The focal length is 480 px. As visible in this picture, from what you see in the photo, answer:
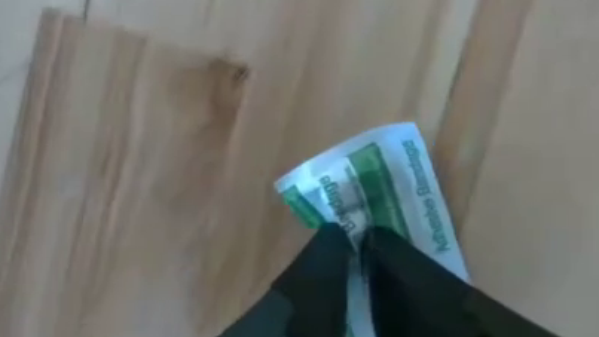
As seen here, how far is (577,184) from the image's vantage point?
0.352ft

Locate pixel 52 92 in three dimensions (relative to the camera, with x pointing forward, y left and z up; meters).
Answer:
(0.098, 0.049, 0.015)

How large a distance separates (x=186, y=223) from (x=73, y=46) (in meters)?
0.042

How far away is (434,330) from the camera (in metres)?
0.062

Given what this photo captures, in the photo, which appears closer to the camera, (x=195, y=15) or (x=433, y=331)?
(x=433, y=331)

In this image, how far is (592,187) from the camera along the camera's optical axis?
108mm

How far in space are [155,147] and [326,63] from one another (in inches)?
1.55

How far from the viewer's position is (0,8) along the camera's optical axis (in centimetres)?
9.4

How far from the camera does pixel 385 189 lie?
0.322 ft

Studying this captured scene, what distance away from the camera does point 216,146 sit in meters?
0.100

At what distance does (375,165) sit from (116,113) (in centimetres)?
5.4

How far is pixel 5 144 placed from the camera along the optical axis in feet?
0.323

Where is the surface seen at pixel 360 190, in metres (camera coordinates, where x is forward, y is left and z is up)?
(0.098, -0.012, -0.005)

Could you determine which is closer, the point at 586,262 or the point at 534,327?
the point at 534,327

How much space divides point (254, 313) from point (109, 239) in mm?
51

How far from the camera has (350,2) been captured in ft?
0.321

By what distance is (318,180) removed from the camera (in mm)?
97

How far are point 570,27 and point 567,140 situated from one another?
0.97 inches

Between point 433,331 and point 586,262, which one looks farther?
point 586,262

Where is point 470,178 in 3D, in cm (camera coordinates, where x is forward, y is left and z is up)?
(10.5, -3.8, -0.2)
